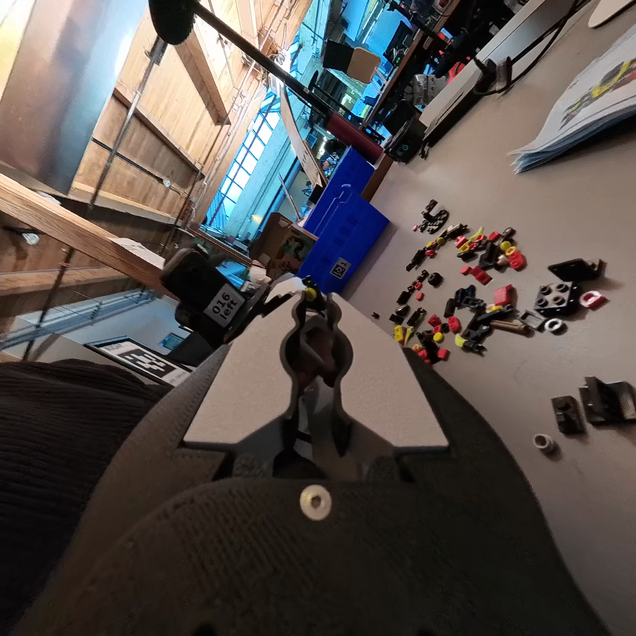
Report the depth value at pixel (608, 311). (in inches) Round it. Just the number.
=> 5
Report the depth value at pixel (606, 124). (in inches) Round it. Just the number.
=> 7
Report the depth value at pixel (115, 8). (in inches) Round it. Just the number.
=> 74
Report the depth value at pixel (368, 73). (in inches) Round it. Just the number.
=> 92
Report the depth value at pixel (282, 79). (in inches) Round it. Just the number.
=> 56
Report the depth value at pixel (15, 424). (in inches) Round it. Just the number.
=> 9
